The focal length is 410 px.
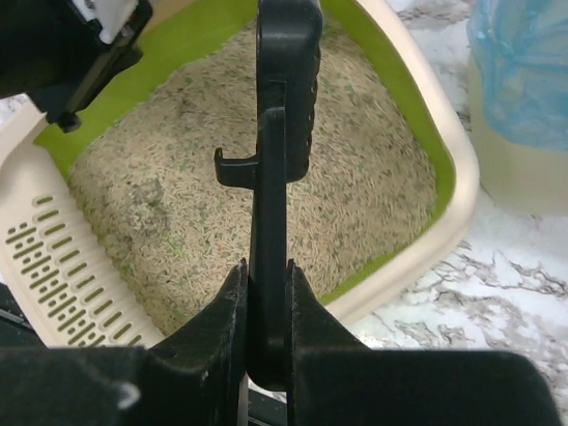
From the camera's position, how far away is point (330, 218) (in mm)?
380

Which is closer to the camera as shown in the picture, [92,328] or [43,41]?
[43,41]

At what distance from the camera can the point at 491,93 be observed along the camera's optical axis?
0.849ft

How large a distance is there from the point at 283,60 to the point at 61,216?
0.274 metres

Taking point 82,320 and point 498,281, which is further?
point 498,281

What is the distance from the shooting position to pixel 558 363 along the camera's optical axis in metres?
0.375

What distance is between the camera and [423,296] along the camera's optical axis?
38.5cm

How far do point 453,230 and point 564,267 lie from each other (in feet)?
0.621

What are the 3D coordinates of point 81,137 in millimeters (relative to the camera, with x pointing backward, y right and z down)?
(-383, -191, -71)

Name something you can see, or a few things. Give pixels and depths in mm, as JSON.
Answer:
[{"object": "black scoop", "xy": [285, 63], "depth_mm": 178}]

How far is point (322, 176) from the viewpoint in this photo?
381 millimetres

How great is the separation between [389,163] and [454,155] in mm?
109

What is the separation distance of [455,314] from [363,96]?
0.732ft

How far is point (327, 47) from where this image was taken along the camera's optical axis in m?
0.374

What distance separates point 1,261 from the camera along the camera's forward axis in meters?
0.317

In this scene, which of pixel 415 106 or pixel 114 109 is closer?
pixel 415 106

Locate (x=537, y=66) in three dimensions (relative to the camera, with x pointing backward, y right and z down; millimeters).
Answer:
(-212, 134, -77)

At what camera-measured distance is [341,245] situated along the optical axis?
1.234ft
